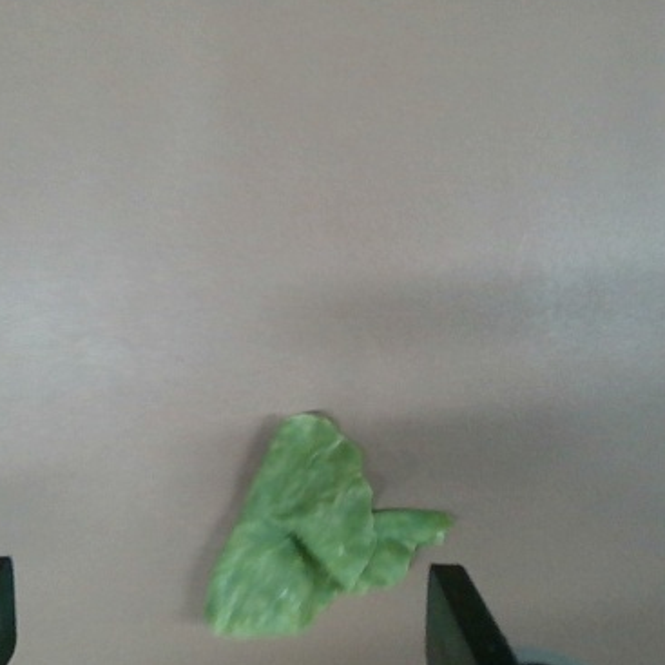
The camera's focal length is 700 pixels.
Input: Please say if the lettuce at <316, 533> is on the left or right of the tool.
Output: Right.
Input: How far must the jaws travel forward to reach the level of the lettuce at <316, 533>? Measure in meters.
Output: 0.174 meters.
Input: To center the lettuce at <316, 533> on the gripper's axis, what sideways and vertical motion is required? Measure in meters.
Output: Right: 0.034 meters; down: 0.051 meters.
